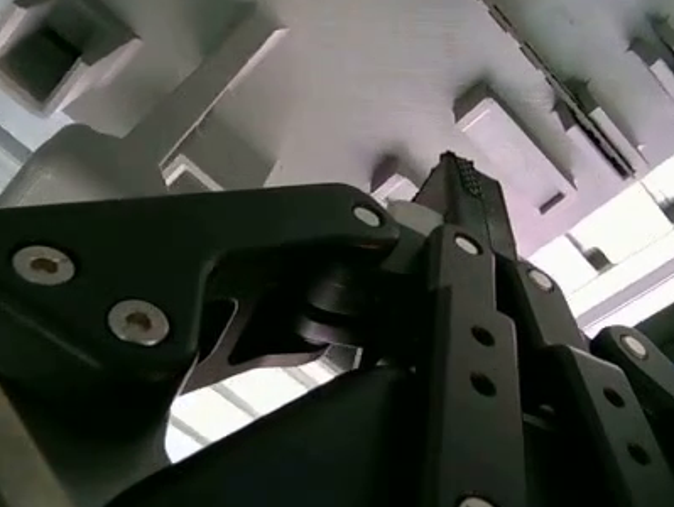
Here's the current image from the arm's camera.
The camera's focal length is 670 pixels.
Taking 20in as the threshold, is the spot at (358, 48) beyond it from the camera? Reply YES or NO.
NO.
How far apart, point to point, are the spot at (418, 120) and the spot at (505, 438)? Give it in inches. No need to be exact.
8in.
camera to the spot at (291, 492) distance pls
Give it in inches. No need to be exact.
3in.
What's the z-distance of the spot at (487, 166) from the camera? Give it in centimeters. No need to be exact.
27cm.
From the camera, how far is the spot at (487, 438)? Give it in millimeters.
76mm.
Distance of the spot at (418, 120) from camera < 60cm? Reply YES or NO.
YES.
